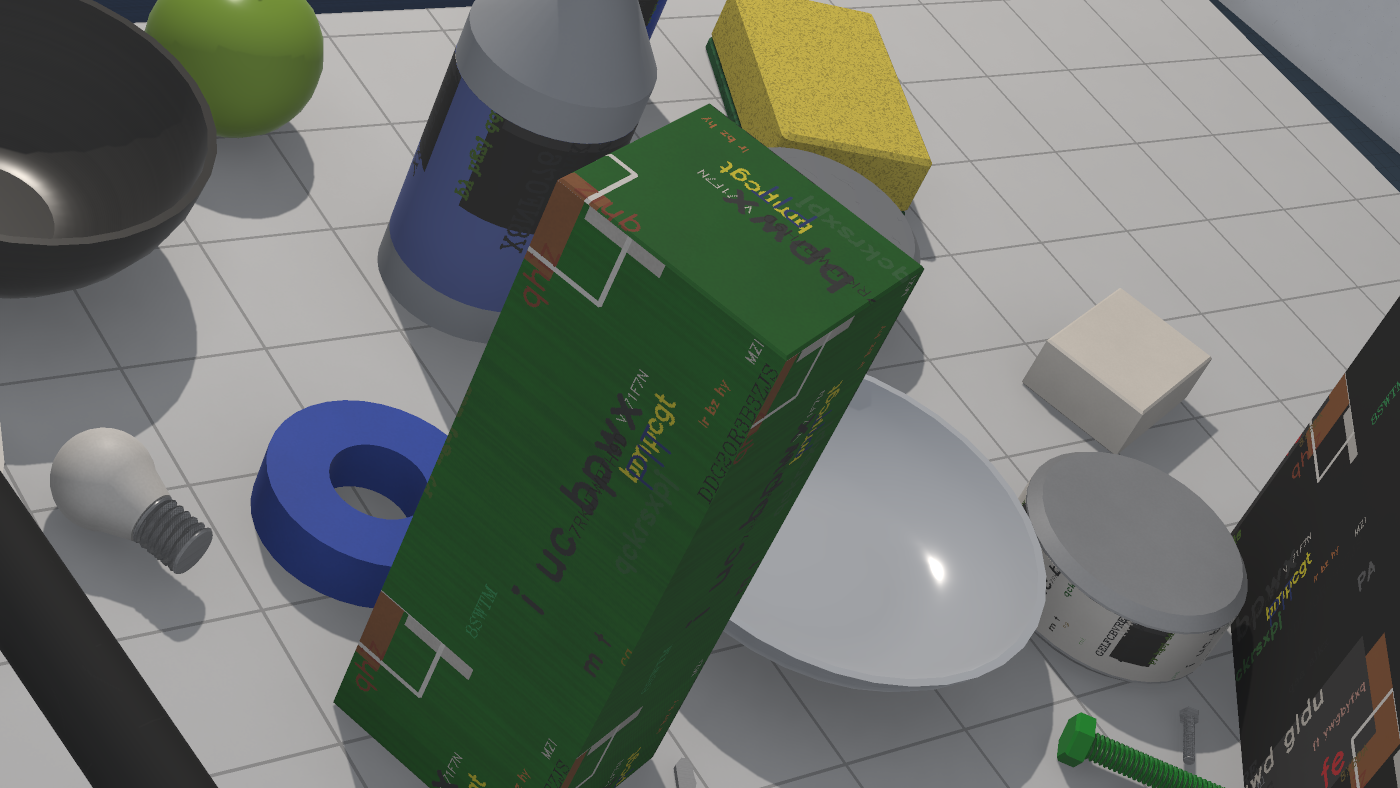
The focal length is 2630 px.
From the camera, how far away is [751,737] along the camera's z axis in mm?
818

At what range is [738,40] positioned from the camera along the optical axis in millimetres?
1071

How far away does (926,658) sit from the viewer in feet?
2.821

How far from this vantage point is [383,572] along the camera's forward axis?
0.788 metres

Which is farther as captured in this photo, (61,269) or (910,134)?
(910,134)

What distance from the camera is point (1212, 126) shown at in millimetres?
1219

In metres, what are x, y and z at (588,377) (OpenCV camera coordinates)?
(-0.028, -0.004, 0.661)

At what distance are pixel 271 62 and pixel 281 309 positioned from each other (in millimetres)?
89

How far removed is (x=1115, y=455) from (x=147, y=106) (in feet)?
1.176

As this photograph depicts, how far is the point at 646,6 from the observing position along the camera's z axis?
1.013 meters

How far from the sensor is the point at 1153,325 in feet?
3.383

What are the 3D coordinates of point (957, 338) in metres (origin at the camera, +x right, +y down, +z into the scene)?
(0.100, -0.021, 1.017)

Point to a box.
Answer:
(621,460)

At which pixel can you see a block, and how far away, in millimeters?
(1116, 370), 998 millimeters

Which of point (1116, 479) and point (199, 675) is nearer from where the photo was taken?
point (199, 675)

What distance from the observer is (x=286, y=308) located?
88.5 centimetres

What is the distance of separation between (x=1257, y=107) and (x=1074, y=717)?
1.573 ft

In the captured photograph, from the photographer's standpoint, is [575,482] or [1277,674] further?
[1277,674]

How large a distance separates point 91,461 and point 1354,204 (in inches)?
26.33
